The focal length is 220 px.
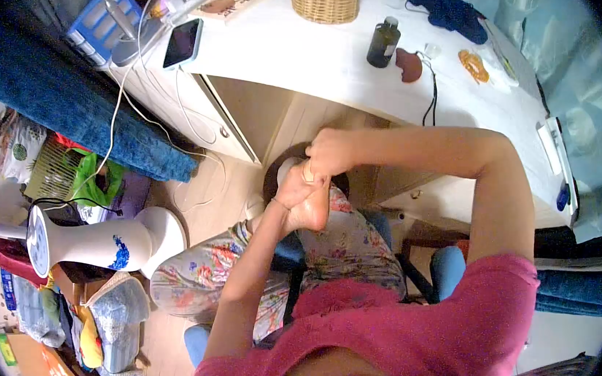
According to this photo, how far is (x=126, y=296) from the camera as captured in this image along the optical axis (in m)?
0.788

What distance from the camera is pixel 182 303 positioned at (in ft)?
1.247

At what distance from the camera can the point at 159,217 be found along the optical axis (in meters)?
1.039

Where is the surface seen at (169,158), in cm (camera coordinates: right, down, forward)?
(-56.5, -13.1, 84.3)

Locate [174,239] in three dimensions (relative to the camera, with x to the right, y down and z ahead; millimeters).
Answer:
(-652, 267, 998)

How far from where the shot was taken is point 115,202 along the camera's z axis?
79.1cm

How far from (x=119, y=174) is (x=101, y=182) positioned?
0.123m

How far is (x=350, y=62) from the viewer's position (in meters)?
0.356

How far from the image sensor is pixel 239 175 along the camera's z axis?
1119 millimetres

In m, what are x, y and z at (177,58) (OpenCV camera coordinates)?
(-0.255, -0.271, 0.356)

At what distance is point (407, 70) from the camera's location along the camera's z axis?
0.348 m

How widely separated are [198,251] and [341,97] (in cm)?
41.5

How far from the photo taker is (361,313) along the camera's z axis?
0.874 feet

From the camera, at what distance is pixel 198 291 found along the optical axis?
0.405 meters
